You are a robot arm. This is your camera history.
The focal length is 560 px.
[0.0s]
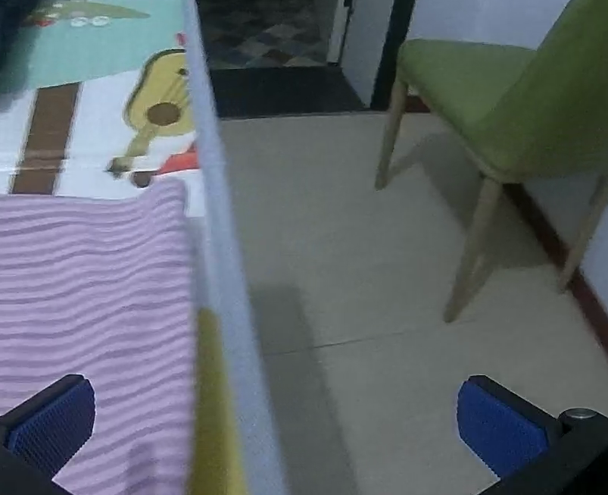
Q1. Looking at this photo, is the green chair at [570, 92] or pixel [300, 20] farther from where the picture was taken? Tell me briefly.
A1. Pixel [300, 20] is more distant.

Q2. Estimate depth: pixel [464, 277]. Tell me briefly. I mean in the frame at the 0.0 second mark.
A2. It's about 118.4 cm away.

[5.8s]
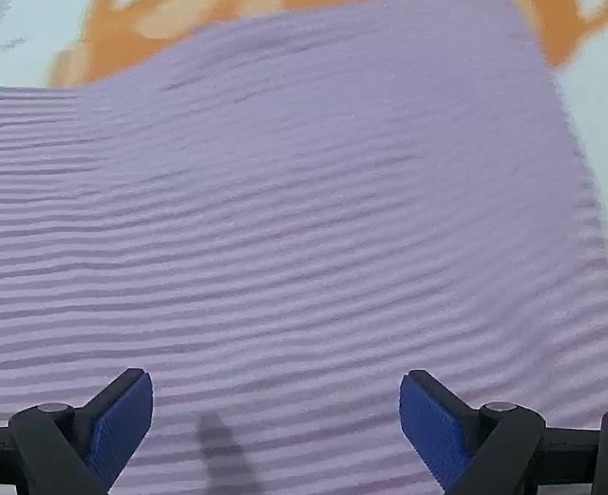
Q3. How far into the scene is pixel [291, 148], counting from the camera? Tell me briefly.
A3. 26.2 cm, roughly.

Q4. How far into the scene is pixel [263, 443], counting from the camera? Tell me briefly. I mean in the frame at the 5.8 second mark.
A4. Depth: 19.6 cm.

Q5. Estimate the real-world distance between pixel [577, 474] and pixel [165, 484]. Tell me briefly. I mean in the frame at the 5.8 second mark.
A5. That's roughly 16.1 cm.

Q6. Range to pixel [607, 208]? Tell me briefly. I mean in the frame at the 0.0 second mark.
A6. I'd say 118.0 cm.

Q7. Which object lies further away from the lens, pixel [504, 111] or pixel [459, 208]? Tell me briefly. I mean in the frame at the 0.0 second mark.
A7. pixel [459, 208]

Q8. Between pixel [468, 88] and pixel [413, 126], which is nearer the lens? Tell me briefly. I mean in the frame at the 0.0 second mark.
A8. Pretty sure it's pixel [468, 88].

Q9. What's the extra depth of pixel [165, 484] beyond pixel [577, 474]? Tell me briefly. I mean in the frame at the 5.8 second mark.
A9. Estimated 11.8 cm.

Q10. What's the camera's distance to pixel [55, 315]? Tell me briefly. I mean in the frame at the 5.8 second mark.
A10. Depth: 24.1 cm.

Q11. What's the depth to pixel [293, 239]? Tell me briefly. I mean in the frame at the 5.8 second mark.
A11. Its depth is about 23.8 cm.

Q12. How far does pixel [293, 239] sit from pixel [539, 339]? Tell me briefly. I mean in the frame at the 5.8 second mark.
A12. Straight line: 10.8 cm.

